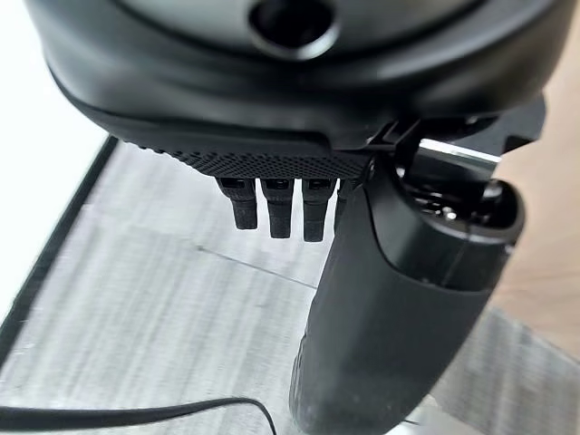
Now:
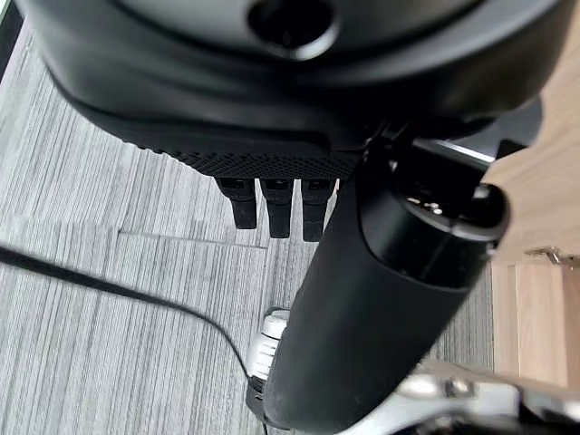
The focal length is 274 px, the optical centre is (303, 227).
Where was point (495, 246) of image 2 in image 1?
on the gripper
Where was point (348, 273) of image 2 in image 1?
on the gripper
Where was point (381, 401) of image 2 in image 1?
on the gripper
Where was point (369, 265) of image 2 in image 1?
on the gripper
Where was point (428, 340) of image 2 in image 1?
on the gripper
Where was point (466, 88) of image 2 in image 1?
on the gripper
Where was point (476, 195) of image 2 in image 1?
on the gripper
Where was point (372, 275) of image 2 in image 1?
on the gripper
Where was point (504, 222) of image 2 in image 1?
on the gripper
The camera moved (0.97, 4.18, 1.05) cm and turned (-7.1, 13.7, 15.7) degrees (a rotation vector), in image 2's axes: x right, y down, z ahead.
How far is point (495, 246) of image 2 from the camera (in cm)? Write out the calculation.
Match in image 1: it moves with the camera, so can't triangulate
Depth ≈ 5.8 cm
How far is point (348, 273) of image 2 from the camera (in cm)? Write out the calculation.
Match in image 1: it moves with the camera, so can't triangulate
Depth ≈ 6.7 cm
